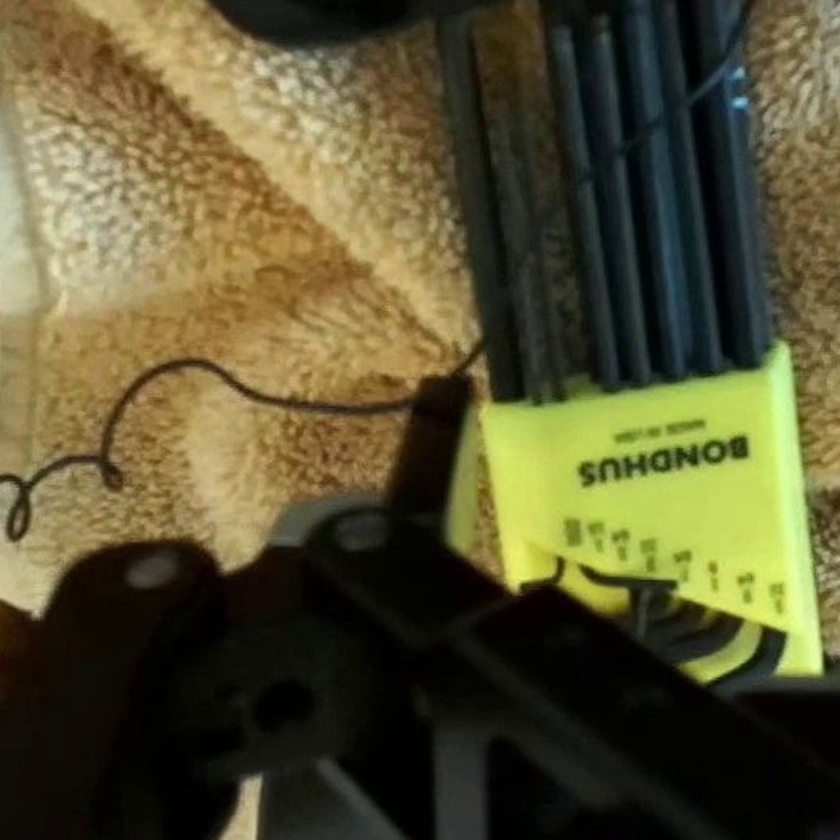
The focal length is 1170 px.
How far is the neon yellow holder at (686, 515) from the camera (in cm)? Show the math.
True span ~ 4.7 cm
Edge pixels: (501, 540), (805, 507)
Span in pixels = sqrt((805 - 501)**2 + (540 - 507)**2) = 306 px
Depth = focal length * true span / span in pixels = 1170 * 4.7 / 306 = 18.0 cm
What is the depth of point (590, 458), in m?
0.172
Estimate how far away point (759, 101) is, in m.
0.183
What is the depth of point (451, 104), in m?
0.165
